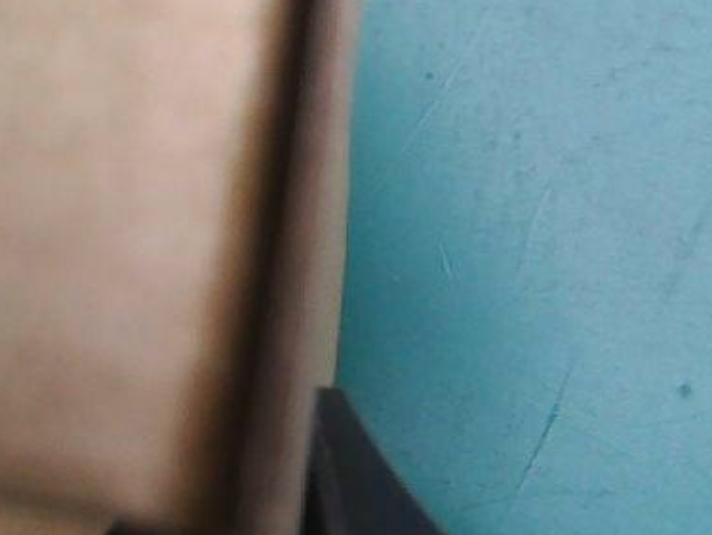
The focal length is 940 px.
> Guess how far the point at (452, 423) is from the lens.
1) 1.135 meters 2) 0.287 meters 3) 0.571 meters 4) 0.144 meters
2)
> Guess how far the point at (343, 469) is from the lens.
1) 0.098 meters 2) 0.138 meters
1)
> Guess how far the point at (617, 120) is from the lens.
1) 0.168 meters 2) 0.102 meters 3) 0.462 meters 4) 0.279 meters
4)
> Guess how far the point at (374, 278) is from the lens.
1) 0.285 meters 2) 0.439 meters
1)
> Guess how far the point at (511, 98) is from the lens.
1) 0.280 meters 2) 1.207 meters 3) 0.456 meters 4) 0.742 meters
1)
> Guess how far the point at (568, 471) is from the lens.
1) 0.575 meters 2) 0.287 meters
2)
